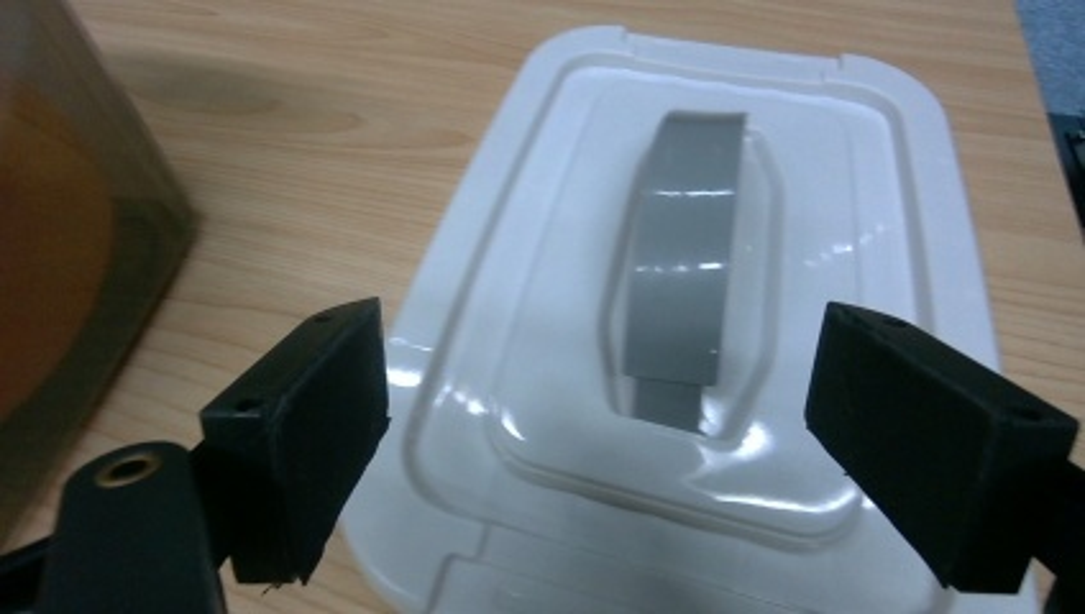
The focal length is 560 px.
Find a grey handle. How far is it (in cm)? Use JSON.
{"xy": [679, 257], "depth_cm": 14.4}
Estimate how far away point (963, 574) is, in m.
0.066
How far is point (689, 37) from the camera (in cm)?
26.5
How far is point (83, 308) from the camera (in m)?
0.178
